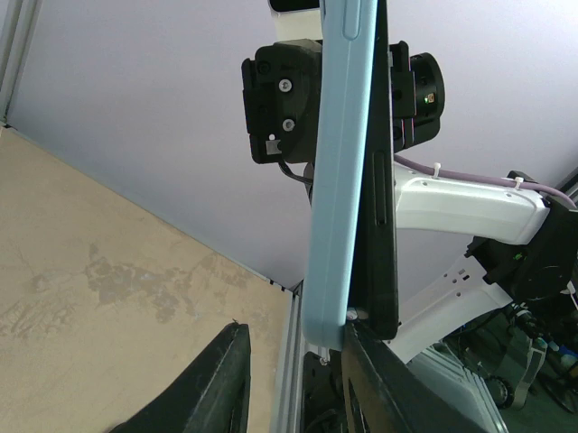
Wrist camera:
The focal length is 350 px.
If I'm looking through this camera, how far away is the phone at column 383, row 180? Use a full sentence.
The depth of the phone at column 383, row 180 is 9.5 centimetres.

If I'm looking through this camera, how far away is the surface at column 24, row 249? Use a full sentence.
The depth of the surface at column 24, row 249 is 48.0 centimetres.

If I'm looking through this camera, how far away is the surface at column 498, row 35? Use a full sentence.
The depth of the surface at column 498, row 35 is 58.3 centimetres.

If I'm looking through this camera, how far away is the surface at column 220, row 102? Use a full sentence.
The depth of the surface at column 220, row 102 is 66.7 centimetres.

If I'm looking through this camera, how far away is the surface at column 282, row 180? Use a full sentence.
The depth of the surface at column 282, row 180 is 72.9 centimetres.

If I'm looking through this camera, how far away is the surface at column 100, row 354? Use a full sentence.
The depth of the surface at column 100, row 354 is 43.1 centimetres.

